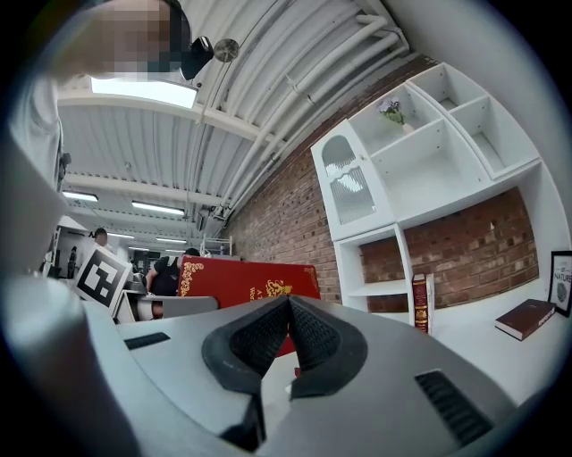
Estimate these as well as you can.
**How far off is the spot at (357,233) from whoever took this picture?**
Around 0.539 m.

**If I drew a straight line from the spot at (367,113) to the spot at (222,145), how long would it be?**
Roughly 1.901 m.

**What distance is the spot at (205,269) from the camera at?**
0.180 m from the camera.

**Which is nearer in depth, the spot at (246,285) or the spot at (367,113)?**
It's the spot at (246,285).

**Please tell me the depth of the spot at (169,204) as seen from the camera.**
Around 2.781 m.

